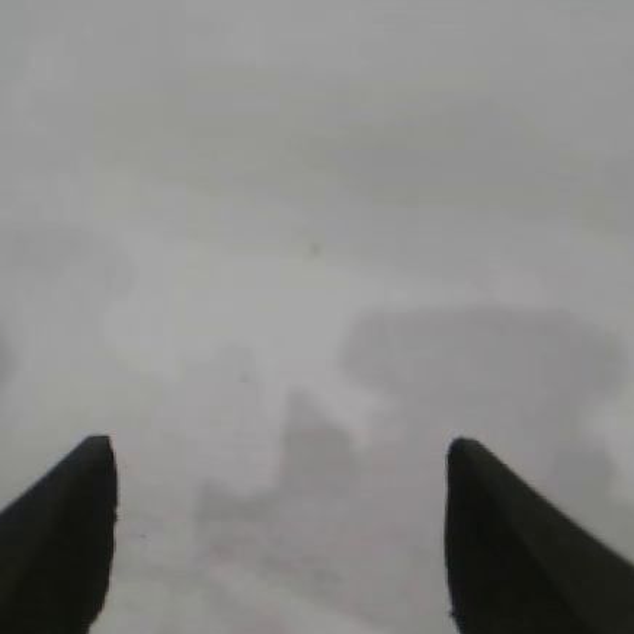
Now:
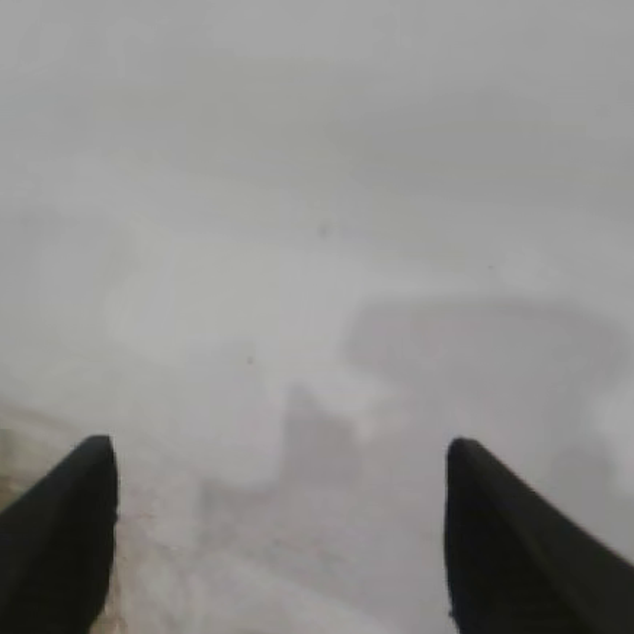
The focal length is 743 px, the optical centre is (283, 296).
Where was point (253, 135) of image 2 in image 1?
[245, 150]
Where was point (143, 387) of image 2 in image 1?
[137, 400]
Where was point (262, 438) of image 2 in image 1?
[256, 448]
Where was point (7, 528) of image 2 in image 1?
on the gripper
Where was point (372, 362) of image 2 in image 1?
[365, 371]
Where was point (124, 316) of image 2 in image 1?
[118, 329]
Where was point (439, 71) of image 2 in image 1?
[427, 86]
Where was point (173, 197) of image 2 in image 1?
[167, 211]
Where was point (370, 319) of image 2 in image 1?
[362, 328]
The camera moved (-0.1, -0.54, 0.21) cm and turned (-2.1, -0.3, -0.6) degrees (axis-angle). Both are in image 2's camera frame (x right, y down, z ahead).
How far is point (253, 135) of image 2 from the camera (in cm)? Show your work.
In image 1: (245, 150)
Lens distortion: small
Corrected for the turn = (245, 150) rotated by (2.1, 0.3, 0.6) degrees = (250, 121)
Disparity in y = 121 - 135 = -14 px
Pixels from centre = 121 - 296 = -175 px
Depth = (focal length * move down - pixels from centre * move ahead) / disparity = (743 * (-0.54) - (-175) * 0.21) / (-14) = (-401.22 - (-36.75)) / (-14) = -364.47 / (-14) = 26.0 cm
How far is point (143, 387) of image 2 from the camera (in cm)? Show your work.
In image 1: (137, 400)
Lens distortion: small
Corrected for the turn = (137, 400) rotated by (2.1, 0.3, 0.6) degrees = (141, 371)
Disparity in y = 371 - 387 = -16 px
Pixels from centre = 371 - 296 = 75 px
Depth = (focal length * move down - pixels from centre * move ahead) / disparity = (743 * (-0.54) - 75 * 0.21) / (-16) = (-401.22 - 15.75) / (-16) = -416.97 / (-16) = 26.1 cm
